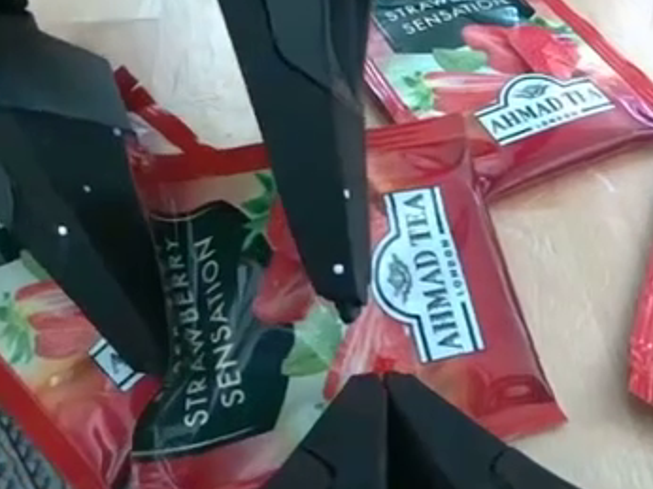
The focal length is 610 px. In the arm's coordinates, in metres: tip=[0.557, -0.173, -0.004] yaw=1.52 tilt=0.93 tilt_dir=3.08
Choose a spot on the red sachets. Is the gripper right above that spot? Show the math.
Red sachets: pixel (327, 316)
Where the gripper would land: (375, 388)
Error right in the picture ≈ -0.008 m
Error up in the picture ≈ 0.010 m
Picture right, in the arm's axes = (cos(yaw), sin(yaw)) = (cos(1.52), sin(1.52)) = (0.051, 0.999)
Picture up, in the arm's axes = (-sin(yaw), cos(yaw)) = (-0.999, 0.051)
Move = error right × picture right + error up × picture up = -0.008 × (0.051, 0.999) + 0.010 × (-0.999, 0.051) = (-0.010, -0.007) m
Target = tip + move = (0.557, -0.173) + (-0.010, -0.007) = (0.547, -0.180) m
Distance to move = √((-0.010)² + (-0.007)²) = 0.012 m
Lined up (within 0.02 m)? 0.012 < 0.02, so yes
